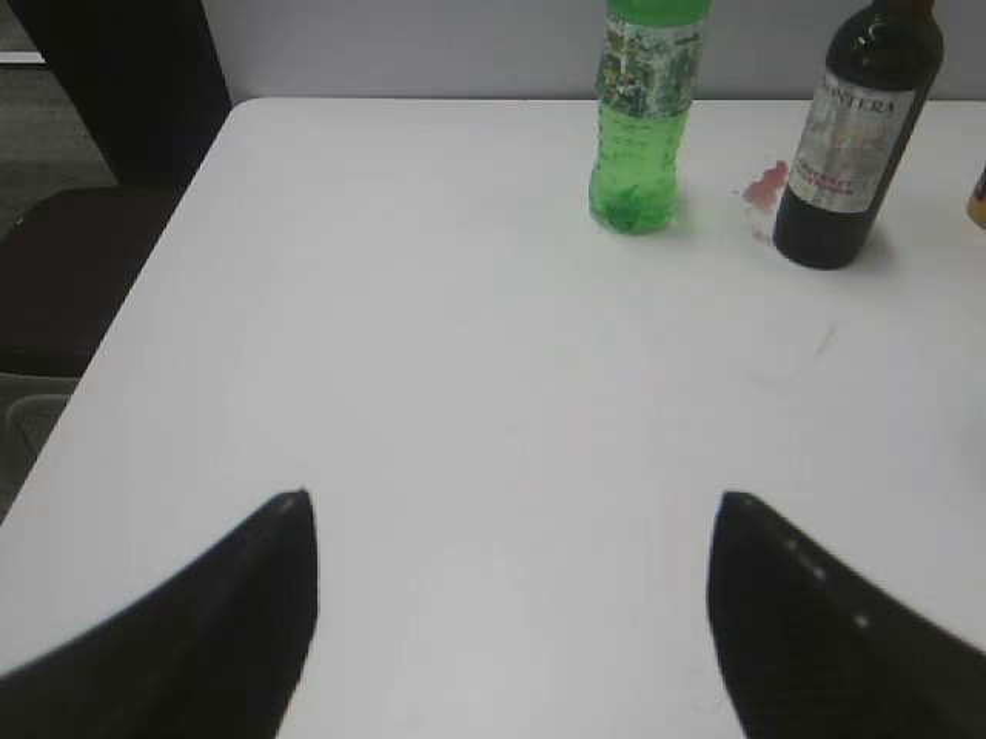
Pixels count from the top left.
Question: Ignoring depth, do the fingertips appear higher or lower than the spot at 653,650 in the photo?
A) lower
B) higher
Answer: B

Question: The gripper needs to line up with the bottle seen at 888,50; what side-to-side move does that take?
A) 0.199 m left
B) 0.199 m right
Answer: B

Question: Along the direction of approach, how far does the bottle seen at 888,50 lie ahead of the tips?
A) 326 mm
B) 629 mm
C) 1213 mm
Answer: A

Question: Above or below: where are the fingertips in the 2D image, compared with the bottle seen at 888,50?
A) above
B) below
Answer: B

